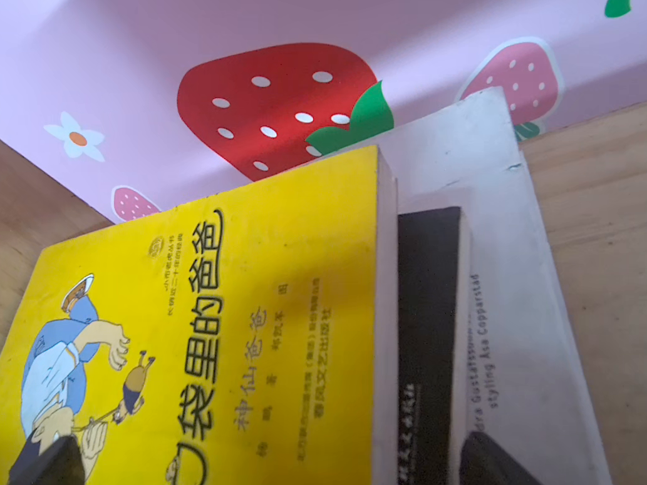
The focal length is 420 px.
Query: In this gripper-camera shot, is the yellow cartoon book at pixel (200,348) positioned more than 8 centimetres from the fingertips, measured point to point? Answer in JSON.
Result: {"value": false}
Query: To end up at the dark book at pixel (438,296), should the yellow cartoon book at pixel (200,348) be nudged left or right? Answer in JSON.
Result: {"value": "right"}
